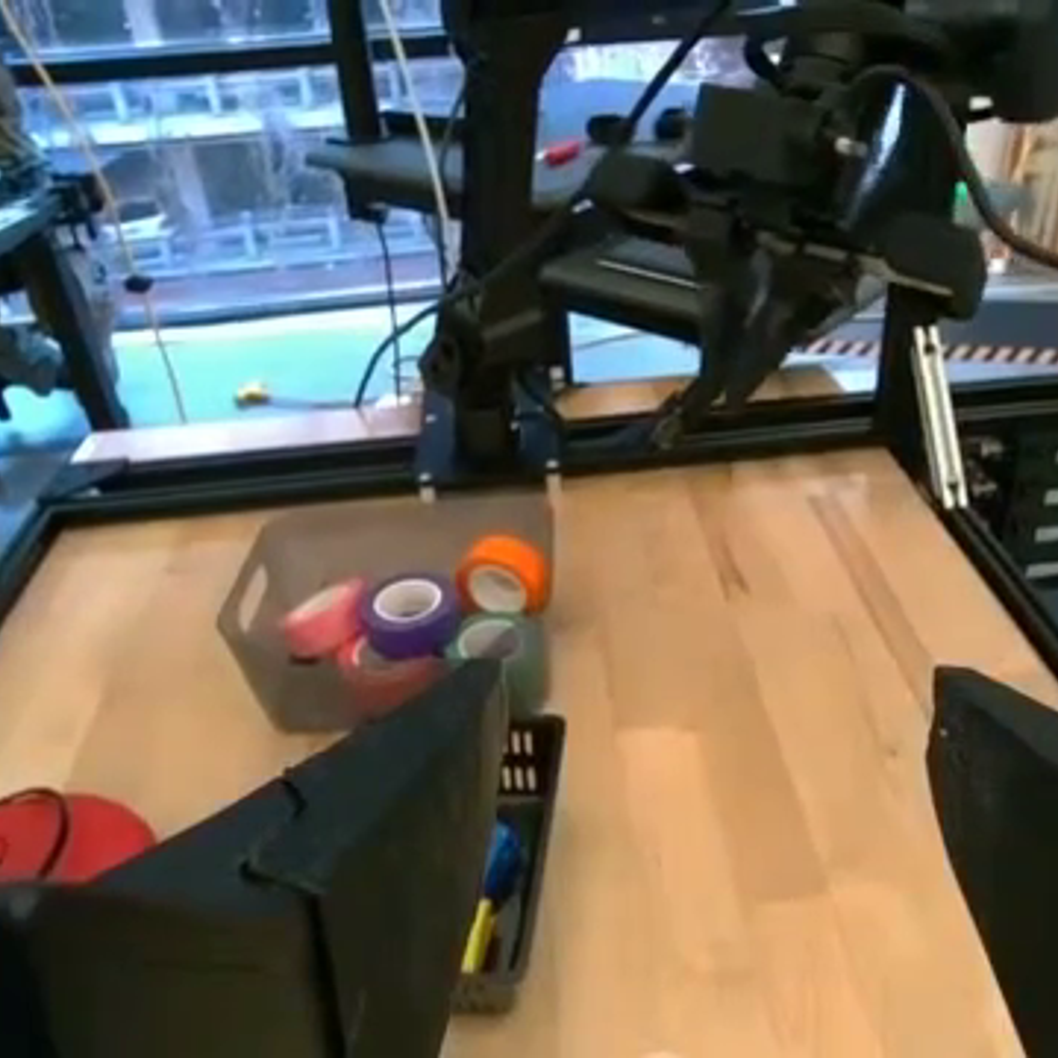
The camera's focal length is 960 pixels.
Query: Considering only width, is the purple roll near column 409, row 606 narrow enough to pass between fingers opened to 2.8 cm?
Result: nope
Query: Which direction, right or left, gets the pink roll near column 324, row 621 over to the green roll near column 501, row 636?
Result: right
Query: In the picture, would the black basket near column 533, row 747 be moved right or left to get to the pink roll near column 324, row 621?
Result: left
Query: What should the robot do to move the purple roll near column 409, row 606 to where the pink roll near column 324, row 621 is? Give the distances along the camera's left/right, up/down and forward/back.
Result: left by 5.7 cm, down by 1.0 cm and forward by 0.9 cm
